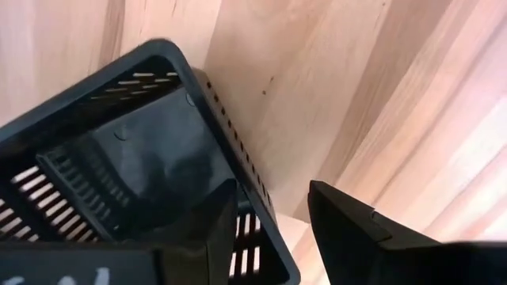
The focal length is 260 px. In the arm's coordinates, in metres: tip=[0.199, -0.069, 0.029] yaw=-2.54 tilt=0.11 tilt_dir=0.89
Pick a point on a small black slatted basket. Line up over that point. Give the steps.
Small black slatted basket: pixel (69, 176)
Going straight down, the gripper lands at: (277, 149)
Gap right in the image ≈ -0.134 m
Gap up in the image ≈ -0.026 m
Image right, in the arm's axes = (cos(yaw), sin(yaw)) = (cos(-2.54), sin(-2.54)) = (-0.824, -0.566)
Image up, in the arm's axes = (-sin(yaw), cos(yaw)) = (0.566, -0.824)
Move = gap right × image right + gap up × image up = -0.134 × (-0.824, -0.566) + (-0.026) × (0.566, -0.824) = (0.096, 0.097) m
Target = tip + move = (0.199, -0.069) + (0.096, 0.097) = (0.295, 0.028) m
Distance to move = √(0.096² + 0.097²) = 0.136 m
Already lined up (within 0.02 m)? 0.136 ≥ 0.02, so no
